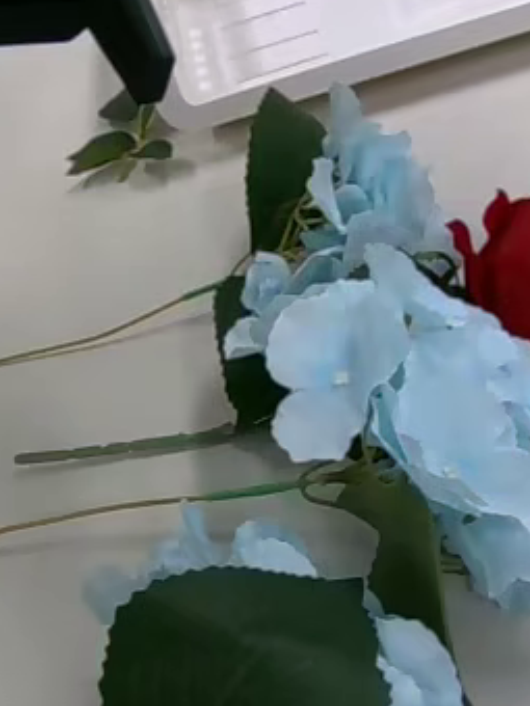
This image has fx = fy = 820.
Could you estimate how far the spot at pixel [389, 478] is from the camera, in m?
Somewhere near 0.283 m.
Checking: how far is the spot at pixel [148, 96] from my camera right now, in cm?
28.1 cm, roughly.
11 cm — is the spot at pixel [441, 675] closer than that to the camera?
no
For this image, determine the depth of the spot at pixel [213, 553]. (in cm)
Depth: 27.9 cm.
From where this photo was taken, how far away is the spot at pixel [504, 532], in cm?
Estimated at 27.8 cm.
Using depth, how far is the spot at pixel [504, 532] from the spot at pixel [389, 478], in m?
They're about 0.040 m apart.
